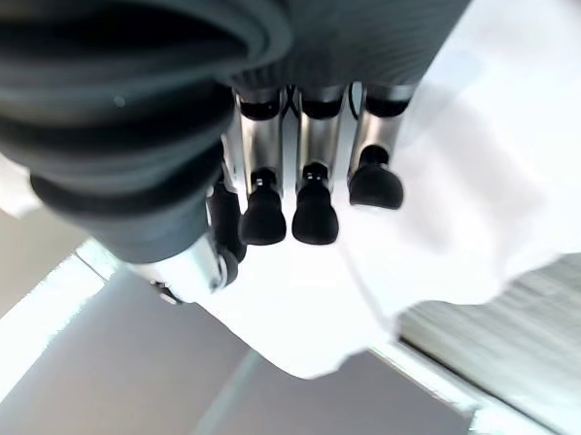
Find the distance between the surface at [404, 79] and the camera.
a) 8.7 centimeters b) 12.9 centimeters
a
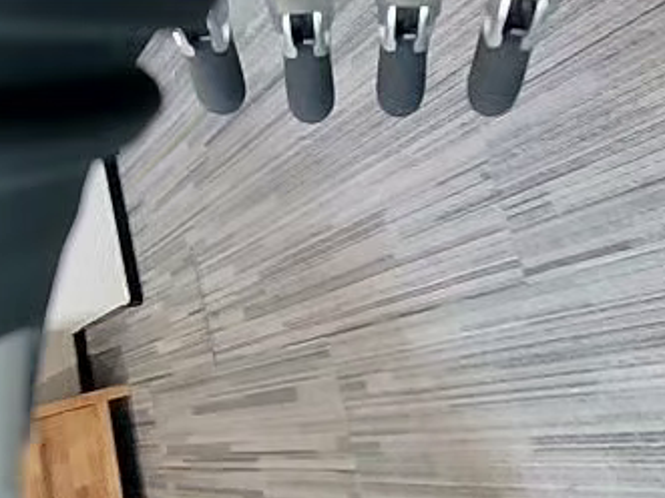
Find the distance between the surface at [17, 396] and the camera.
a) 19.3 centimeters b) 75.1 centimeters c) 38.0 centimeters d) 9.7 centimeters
d
